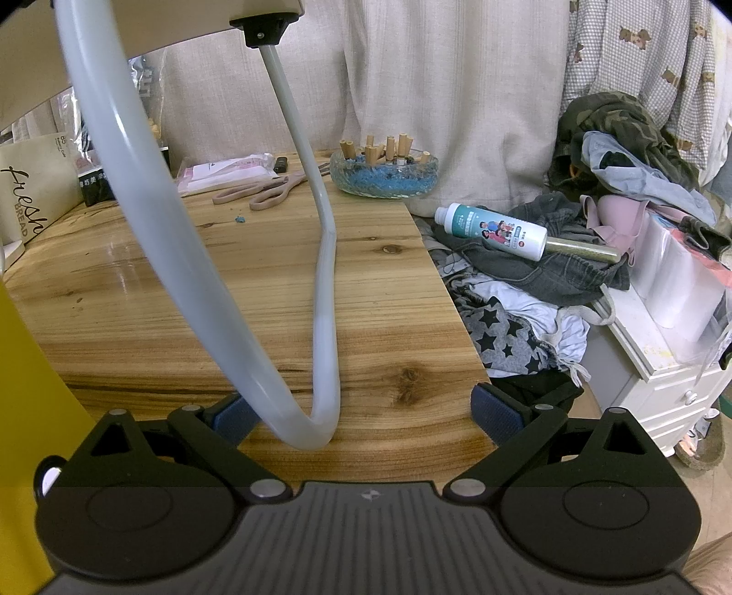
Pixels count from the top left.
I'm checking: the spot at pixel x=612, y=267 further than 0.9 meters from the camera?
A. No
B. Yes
A. No

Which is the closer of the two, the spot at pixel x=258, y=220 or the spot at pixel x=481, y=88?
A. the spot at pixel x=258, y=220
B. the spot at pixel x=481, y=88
A. the spot at pixel x=258, y=220

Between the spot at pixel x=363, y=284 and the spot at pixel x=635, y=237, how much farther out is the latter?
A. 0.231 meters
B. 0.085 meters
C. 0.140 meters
C. 0.140 meters

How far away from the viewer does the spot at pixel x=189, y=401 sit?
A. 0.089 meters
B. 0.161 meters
B. 0.161 meters

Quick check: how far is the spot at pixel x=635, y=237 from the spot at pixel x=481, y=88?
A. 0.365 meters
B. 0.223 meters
A. 0.365 meters

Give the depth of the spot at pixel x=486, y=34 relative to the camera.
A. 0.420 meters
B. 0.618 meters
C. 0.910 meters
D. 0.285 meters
A. 0.420 meters

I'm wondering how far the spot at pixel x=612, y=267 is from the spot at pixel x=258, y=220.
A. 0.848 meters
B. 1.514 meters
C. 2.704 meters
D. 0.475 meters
D. 0.475 meters

